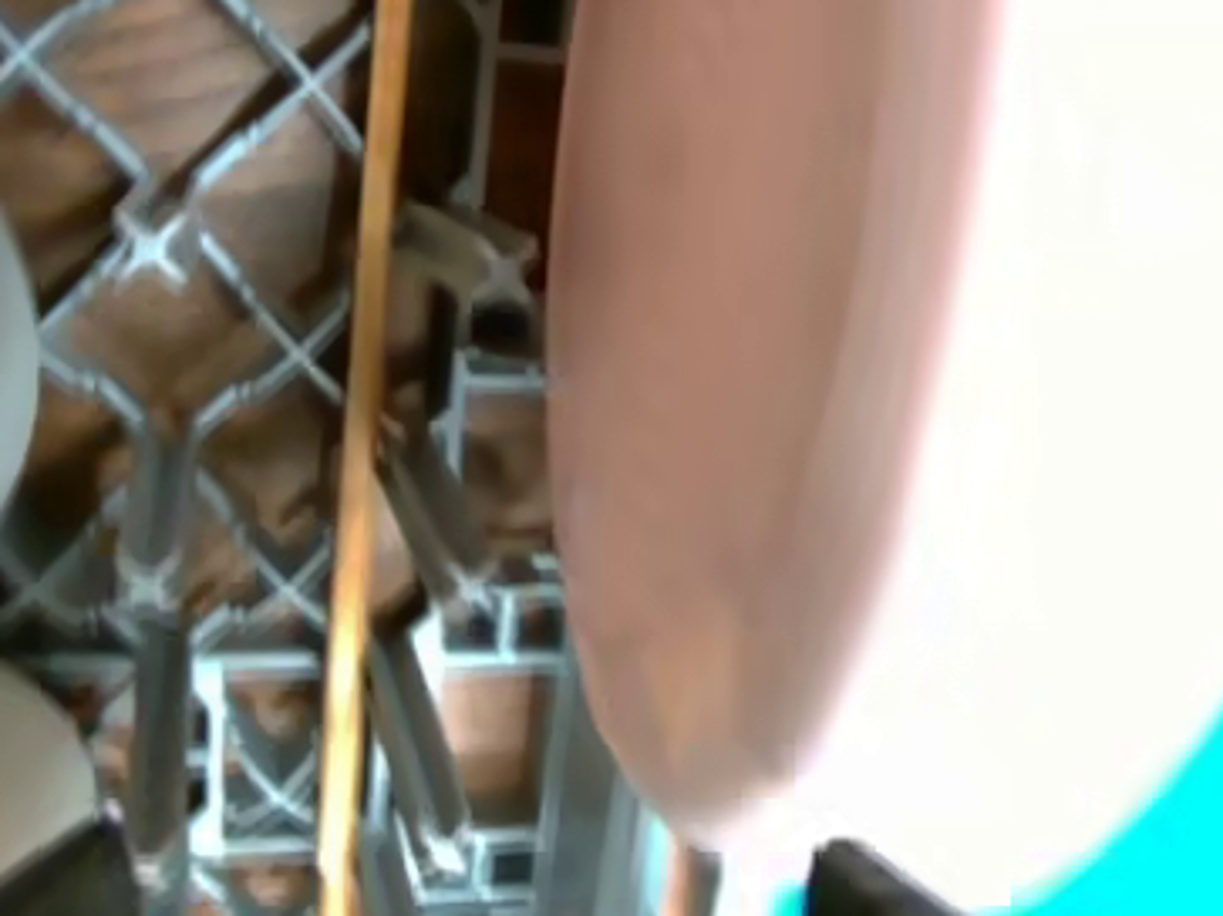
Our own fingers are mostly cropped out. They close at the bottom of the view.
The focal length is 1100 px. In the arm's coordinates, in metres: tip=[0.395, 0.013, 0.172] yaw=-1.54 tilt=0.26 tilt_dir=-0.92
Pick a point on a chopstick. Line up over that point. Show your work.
Chopstick: at (362, 459)
Where the gripper would land: (315, 423)
Error right in the picture ≈ 0.009 m
Error up in the picture ≈ -0.004 m
Picture right, in the arm's axes = (cos(yaw), sin(yaw)) = (cos(-1.54), sin(-1.54)) = (0.031, -1.000)
Picture up, in the arm's axes = (-sin(yaw), cos(yaw)) = (1.000, 0.031)
Move = error right × picture right + error up × picture up = 0.009 × (0.031, -1.000) + (-0.004) × (1.000, 0.031) = (-0.004, -0.009) m
Target = tip + move = (0.395, 0.013) + (-0.004, -0.009) = (0.391, 0.004) m
Distance to move = √((-0.004)² + (-0.009)²) = 0.010 m
Lined up before moving (within 0.02 m)? 0.010 < 0.02, so yes
